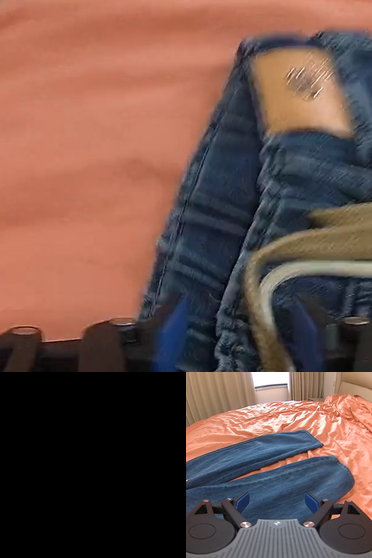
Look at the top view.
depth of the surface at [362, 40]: 257 mm.
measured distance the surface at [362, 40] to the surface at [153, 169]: 153 mm.
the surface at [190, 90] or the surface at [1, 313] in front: The surface at [1, 313].
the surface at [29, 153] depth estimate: 236 mm.
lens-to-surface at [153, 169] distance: 228 mm.
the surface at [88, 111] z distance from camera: 253 mm.
